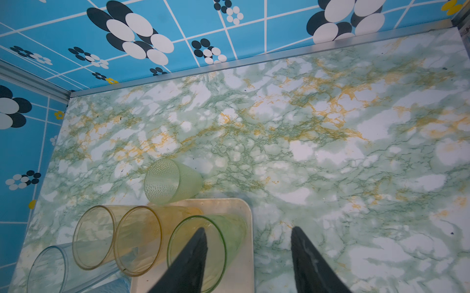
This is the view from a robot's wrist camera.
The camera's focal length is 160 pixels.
The sideways correction needed to align the end effector with the tray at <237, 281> is 0.014 m to the left.
Straight-line range from the fingertips to the pale green tumbler at <173, 181>: 0.225 m.
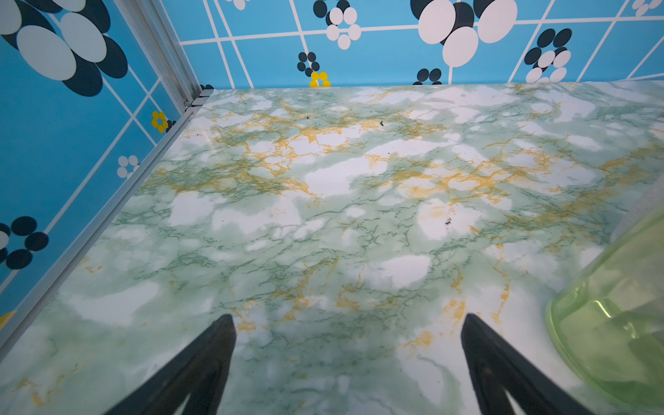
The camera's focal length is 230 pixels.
The sideways correction needed to align the end effector with the dimpled pale green tumbler is 0.142 m to the right.
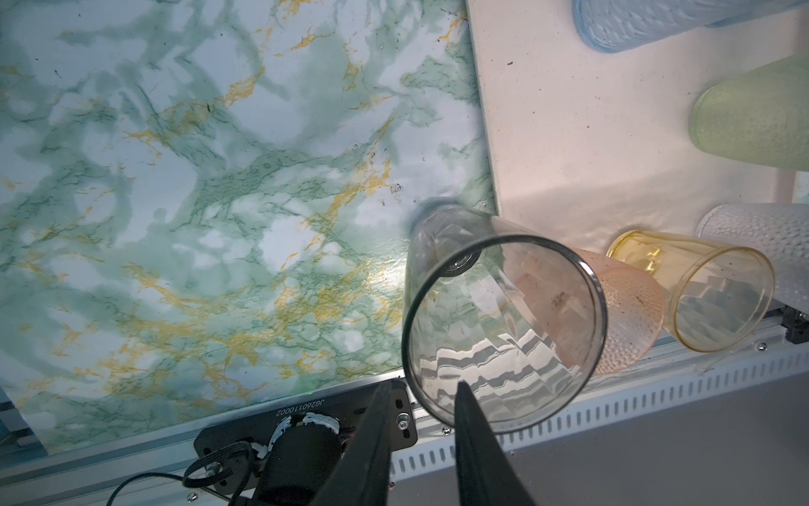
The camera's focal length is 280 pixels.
The sideways correction needed to align the end effector with the tall blue tumbler at <616, 25> is 0.129 m to the right.
